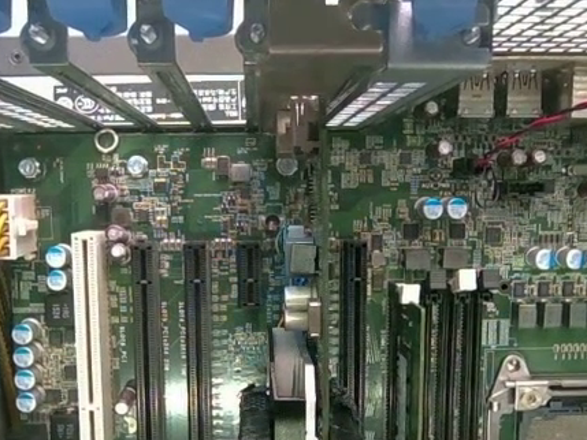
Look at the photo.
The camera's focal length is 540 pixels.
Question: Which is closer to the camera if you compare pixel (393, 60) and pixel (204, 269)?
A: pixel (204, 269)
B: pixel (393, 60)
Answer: B

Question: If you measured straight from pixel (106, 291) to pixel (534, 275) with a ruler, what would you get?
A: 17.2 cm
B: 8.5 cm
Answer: A

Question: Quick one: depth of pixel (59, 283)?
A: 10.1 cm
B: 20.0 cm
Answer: B

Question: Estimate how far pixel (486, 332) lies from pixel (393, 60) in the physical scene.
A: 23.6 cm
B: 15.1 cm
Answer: B

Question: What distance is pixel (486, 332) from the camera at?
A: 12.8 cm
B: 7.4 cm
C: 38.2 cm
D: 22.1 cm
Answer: D

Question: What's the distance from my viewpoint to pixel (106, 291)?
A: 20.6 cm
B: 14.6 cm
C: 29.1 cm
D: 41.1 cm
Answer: A

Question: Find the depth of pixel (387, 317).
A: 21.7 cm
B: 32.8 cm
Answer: A

